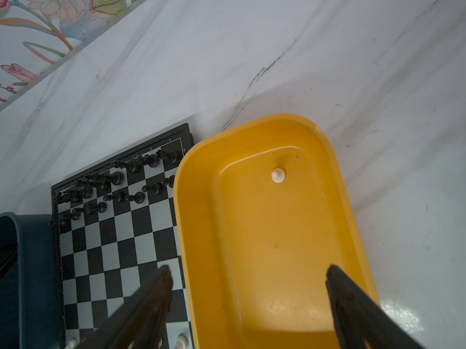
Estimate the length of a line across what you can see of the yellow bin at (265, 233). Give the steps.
Actual size: about 16.1 cm
Edges: (180, 249), (355, 223)
Size in pixels = sqrt((355 - 180)^2 + (249 - 223)^2) = 177 px
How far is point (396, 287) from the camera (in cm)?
18.5
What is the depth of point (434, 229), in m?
0.18
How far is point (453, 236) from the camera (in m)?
0.17
